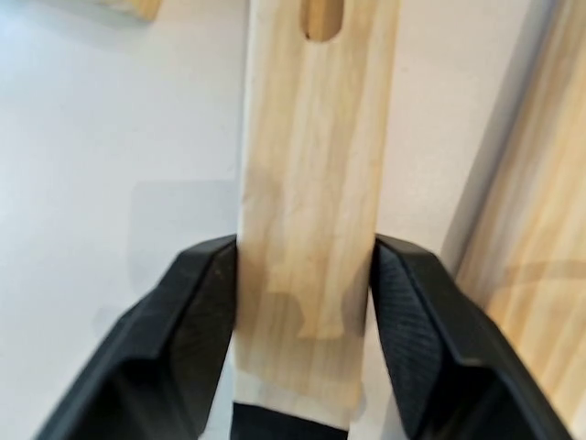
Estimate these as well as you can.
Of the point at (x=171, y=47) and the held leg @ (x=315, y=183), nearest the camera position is the held leg @ (x=315, y=183).
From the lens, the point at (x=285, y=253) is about 3.3 in away.
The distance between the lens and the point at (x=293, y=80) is 3.0 in.
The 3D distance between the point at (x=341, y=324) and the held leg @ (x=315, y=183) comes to 1.7 in.
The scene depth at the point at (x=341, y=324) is 3.3 in.
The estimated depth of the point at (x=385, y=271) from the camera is 3.0 in.
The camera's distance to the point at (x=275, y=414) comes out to 3.6 in.
